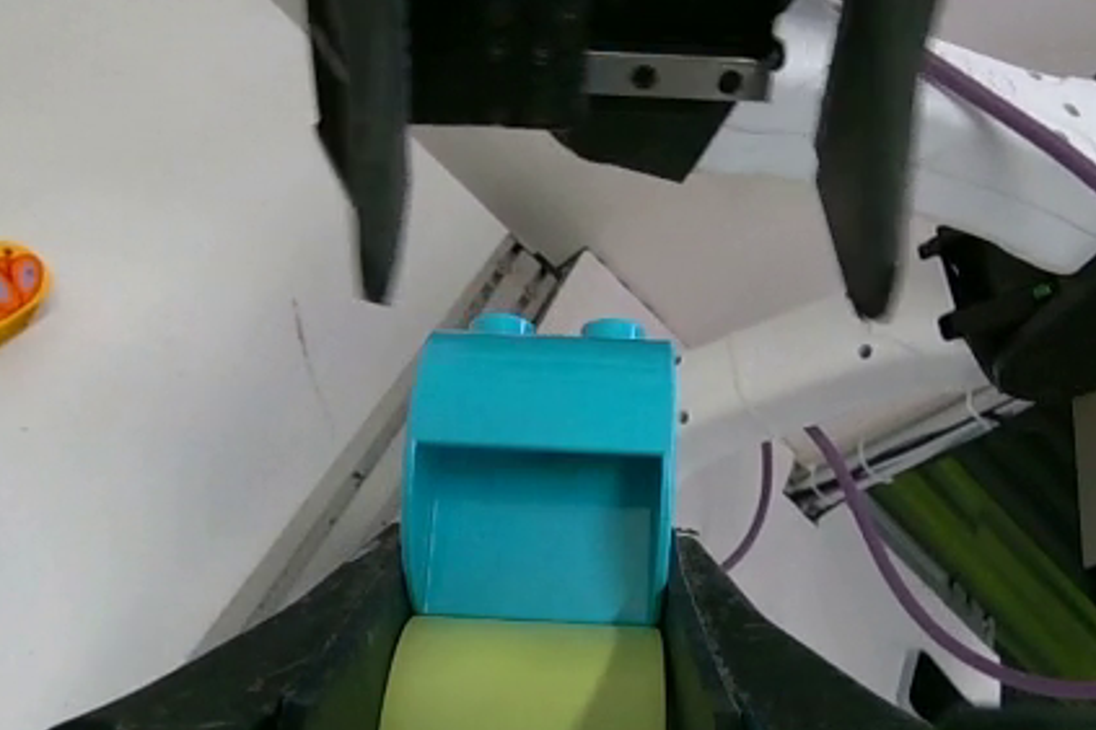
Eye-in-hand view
Measure the width of the cyan-blue lego at (x=540, y=441) from the image. Answer in a sentence.
That'd be about 0.032 m.
What's the camera's distance to the cyan-blue lego at (x=540, y=441)? Tell me briefly.
Roughly 0.121 m from the viewpoint.
